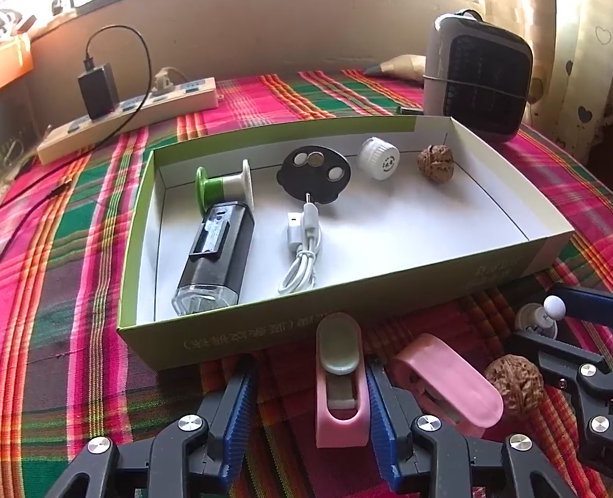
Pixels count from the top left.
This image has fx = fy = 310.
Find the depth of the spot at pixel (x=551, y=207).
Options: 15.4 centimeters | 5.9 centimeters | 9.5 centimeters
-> 15.4 centimeters
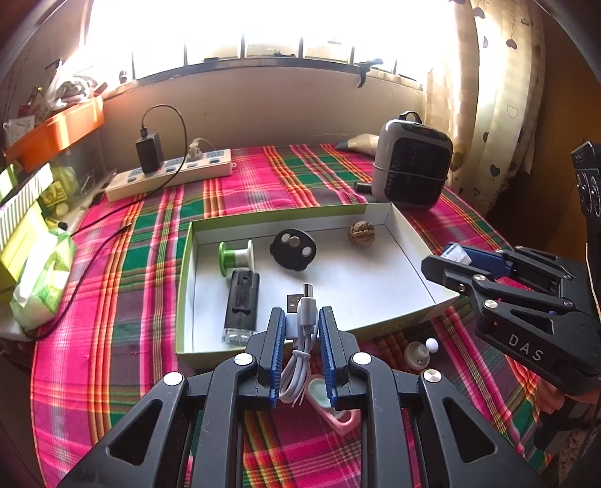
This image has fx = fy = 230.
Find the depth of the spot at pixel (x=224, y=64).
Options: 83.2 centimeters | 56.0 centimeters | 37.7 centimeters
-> 37.7 centimeters
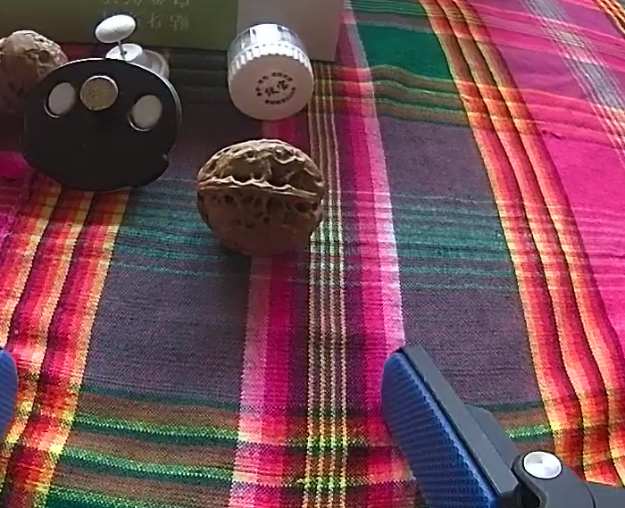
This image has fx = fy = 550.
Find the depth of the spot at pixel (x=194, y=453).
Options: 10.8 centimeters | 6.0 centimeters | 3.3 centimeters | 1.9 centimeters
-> 10.8 centimeters
